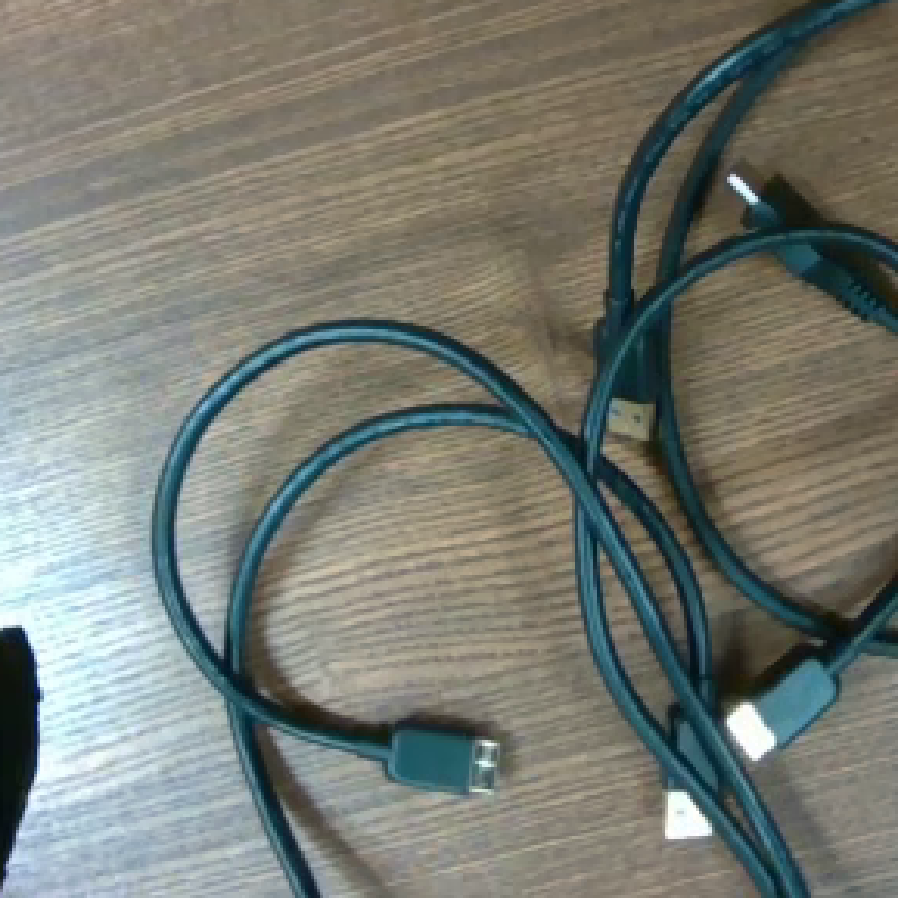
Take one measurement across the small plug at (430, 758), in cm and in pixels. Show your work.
Actual size: about 2.7 cm
Endpoints: (388, 752), (499, 768)
Size in pixels = sqrt((499 - 388)^2 + (768 - 752)^2) = 112 px
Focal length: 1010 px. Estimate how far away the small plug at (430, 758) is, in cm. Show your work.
Depth = focal length * actual size / size in pixels = 1010 * 2.7 / 112 = 24.3 cm
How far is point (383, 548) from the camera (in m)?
0.26
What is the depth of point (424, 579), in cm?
25.7
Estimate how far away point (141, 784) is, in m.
0.25
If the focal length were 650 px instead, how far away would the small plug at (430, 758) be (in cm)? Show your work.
Depth = focal length * actual size / size in pixels = 650 * 2.7 / 112 = 15.7 cm
